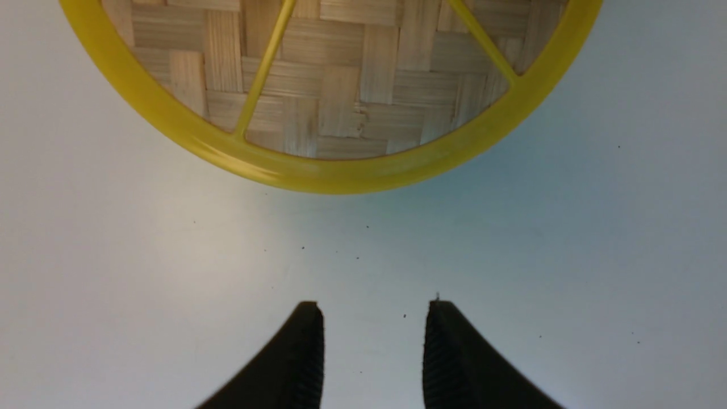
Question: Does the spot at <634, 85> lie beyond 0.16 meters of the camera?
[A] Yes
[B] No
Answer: A

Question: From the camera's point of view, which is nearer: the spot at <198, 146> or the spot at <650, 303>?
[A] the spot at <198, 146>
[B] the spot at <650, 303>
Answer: A

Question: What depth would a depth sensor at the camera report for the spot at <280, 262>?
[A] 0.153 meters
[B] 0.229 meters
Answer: B

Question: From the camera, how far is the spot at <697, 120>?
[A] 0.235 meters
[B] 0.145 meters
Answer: A

